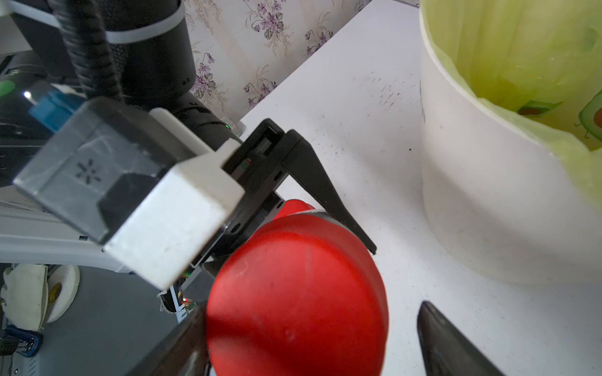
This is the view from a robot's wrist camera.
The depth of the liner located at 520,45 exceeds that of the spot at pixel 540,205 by 0.118 m.
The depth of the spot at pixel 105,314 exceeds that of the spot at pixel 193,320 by 0.455 m.
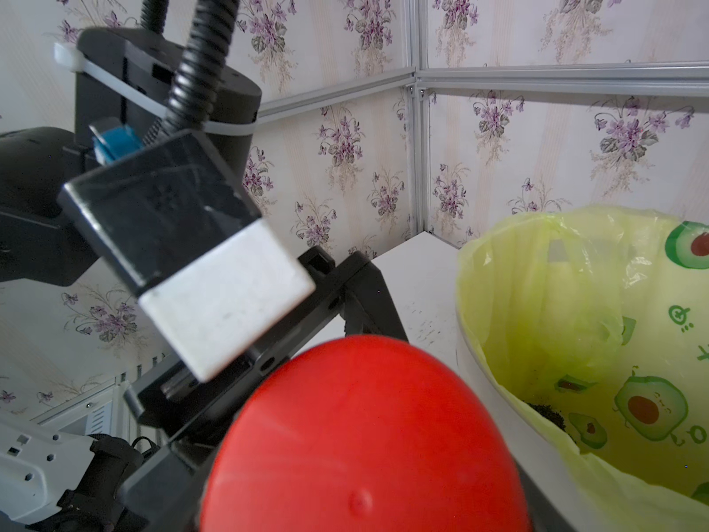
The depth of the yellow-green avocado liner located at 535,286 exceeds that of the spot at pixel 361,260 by 0.171 m.
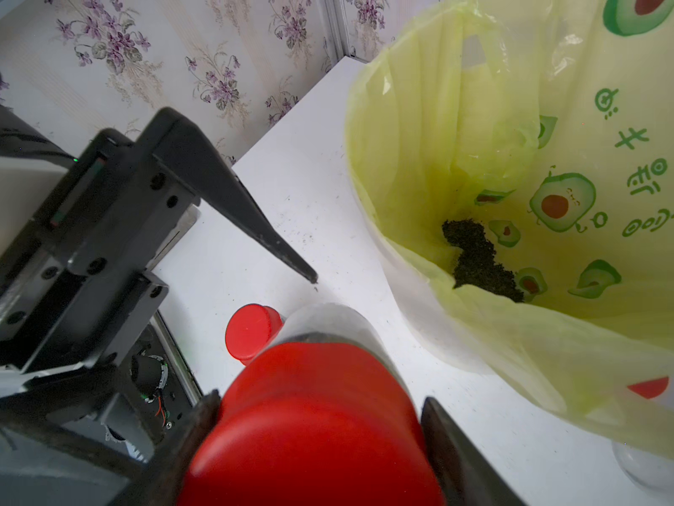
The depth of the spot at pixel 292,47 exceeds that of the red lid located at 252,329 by 0.338 m.
